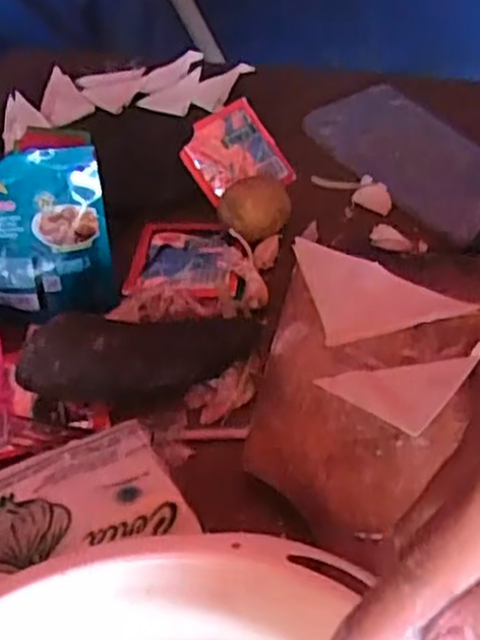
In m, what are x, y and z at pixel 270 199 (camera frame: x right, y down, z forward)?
(0.021, -0.085, 0.548)

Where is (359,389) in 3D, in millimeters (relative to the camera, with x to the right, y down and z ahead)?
(70, 40, 454)

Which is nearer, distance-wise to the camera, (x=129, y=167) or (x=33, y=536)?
(x=33, y=536)

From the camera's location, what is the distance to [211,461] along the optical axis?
1.472ft

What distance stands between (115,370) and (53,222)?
0.109 meters

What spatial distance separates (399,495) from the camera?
40.5 cm

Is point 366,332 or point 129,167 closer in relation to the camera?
point 366,332

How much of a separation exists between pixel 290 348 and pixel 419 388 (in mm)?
84

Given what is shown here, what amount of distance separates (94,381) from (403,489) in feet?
0.605

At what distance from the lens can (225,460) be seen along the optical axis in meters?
0.449

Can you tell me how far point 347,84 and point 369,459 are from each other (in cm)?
43.7

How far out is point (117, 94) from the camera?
74.1 centimetres

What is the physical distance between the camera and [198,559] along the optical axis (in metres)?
0.301

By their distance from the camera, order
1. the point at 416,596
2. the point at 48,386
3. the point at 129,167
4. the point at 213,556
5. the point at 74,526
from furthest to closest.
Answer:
the point at 129,167 > the point at 48,386 > the point at 74,526 > the point at 213,556 > the point at 416,596

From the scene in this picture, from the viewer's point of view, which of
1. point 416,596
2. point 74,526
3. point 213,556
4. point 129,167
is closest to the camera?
point 416,596

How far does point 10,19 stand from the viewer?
4.013 feet

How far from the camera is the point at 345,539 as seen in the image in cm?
39.2

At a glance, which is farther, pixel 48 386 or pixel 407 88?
pixel 407 88

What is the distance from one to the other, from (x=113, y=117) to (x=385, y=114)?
0.838 ft

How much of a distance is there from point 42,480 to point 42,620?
0.339 ft

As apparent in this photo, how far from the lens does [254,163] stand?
0.613 metres

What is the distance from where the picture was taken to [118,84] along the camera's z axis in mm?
741

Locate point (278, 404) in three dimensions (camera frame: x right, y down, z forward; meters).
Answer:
(0.023, 0.048, 0.454)
